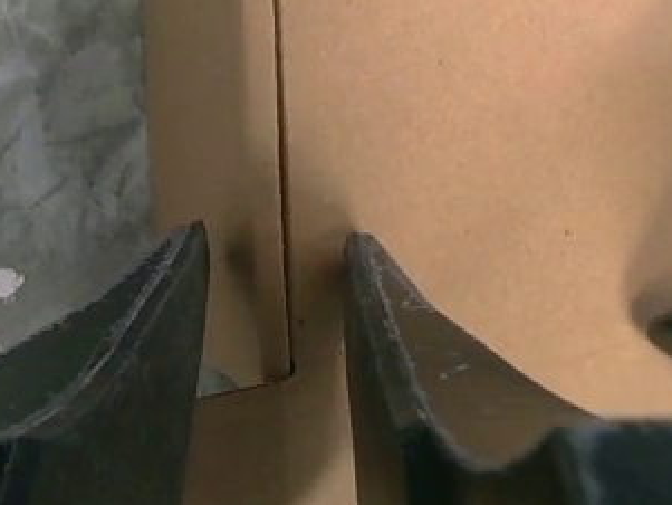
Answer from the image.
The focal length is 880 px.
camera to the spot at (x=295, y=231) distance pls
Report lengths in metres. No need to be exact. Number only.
0.15
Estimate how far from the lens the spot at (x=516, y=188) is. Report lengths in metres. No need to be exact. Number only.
0.17
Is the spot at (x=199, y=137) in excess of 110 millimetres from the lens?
Yes.
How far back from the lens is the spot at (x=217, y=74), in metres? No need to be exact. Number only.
0.15
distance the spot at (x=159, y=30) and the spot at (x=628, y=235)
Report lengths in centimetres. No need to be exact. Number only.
11
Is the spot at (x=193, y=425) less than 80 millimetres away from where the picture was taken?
No.
